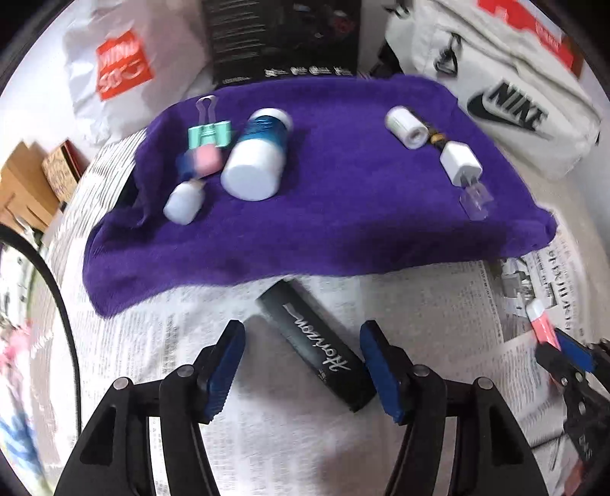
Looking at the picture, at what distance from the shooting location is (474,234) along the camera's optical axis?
10.7 cm

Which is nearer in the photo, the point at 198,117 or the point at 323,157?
the point at 323,157

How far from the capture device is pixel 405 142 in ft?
0.567

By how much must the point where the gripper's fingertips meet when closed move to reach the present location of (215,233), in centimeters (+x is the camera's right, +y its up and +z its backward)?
(-5.7, 5.6, -1.7)

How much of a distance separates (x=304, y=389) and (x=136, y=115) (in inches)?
14.67

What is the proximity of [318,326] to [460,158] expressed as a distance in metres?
0.169

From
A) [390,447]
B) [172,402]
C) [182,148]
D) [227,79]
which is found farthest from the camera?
[227,79]

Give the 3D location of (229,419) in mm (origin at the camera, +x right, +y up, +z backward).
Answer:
(-39, -83, -102)

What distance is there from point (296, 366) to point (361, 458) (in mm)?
64

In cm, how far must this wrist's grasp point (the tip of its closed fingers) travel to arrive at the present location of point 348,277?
3.9

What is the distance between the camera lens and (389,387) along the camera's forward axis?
72 millimetres

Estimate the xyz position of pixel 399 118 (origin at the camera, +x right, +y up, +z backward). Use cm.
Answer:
(8.7, 13.1, -16.7)

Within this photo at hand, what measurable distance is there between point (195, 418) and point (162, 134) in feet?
0.772

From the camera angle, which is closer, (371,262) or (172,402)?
(172,402)

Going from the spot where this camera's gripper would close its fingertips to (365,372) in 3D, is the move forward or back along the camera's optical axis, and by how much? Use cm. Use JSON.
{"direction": "back", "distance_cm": 2.4}

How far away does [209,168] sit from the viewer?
0.533 feet

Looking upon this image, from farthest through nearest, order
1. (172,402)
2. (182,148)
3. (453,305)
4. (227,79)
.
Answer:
(227,79)
(182,148)
(453,305)
(172,402)

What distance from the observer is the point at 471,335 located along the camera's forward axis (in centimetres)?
11.4

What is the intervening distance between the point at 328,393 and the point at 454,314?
0.090 m

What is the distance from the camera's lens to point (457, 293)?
0.418 ft

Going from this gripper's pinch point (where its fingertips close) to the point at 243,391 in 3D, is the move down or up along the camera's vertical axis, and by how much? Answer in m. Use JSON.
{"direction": "down", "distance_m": 0.033}

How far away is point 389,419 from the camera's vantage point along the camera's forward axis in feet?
0.322

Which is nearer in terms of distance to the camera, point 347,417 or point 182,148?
point 347,417

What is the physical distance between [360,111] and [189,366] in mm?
268

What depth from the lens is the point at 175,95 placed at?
22.6 cm

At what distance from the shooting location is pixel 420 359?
112mm

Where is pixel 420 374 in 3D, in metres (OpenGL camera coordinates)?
(0.043, -0.040, -0.070)
